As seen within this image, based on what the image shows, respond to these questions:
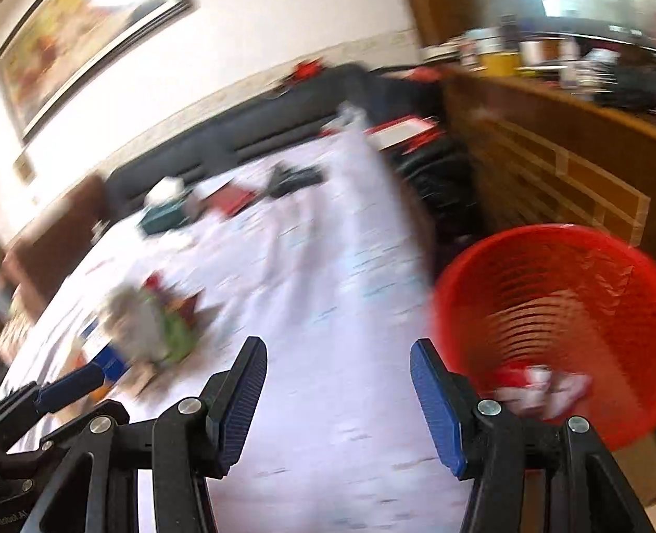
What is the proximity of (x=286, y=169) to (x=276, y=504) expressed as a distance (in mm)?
589

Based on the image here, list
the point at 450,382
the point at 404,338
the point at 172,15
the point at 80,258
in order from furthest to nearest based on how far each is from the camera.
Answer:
1. the point at 80,258
2. the point at 172,15
3. the point at 404,338
4. the point at 450,382

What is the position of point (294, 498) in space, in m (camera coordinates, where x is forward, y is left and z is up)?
(0.177, 0.024, -0.159)

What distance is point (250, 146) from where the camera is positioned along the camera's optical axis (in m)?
1.575

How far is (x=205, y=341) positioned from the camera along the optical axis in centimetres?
33.6

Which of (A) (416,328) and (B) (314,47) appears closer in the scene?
(A) (416,328)

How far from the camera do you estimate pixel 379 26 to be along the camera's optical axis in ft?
4.575

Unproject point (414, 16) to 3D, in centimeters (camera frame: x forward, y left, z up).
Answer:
(113.7, -40.2, 119.3)

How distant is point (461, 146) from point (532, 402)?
106.2 centimetres

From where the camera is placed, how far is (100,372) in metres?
0.176

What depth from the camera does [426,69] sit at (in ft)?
3.838

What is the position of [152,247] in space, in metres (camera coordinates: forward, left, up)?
(0.613, 0.377, 0.039)

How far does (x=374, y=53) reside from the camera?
148.4 centimetres

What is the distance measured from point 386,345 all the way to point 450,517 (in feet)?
0.488

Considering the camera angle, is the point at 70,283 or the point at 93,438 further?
the point at 70,283

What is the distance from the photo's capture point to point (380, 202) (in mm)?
435

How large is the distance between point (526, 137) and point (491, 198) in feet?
1.104

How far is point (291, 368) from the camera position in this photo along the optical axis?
0.273 metres

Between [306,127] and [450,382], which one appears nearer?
[450,382]

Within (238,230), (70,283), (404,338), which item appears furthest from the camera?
(70,283)

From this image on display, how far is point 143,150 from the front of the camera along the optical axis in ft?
5.993

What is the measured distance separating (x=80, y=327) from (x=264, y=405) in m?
0.477

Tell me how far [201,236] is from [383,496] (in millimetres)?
523
